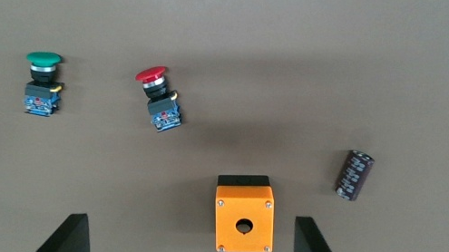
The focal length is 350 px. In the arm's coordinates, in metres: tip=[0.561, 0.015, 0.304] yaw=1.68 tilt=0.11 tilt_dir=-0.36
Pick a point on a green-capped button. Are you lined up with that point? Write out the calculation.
Green-capped button: at (39, 59)
Spot straight below the gripper: (219, 93)
Gap right in the image ~ -0.218 m
Gap up in the image ~ 0.049 m
Image right, in the arm's axes = (cos(yaw), sin(yaw)) = (cos(1.68), sin(1.68)) = (-0.109, 0.994)
Image up, in the arm's axes = (-sin(yaw), cos(yaw)) = (-0.994, -0.109)
Move = gap right * image right + gap up * image up = -0.218 * (-0.109, 0.994) + 0.049 * (-0.994, -0.109) = (-0.025, -0.222) m
Target = tip + move = (0.561, 0.015) + (-0.025, -0.222) = (0.536, -0.207) m
Distance to move = sqrt((-0.025)**2 + (-0.222)**2) = 0.223 m
Lined up (within 0.02 m)? 0.223 >= 0.02, so no
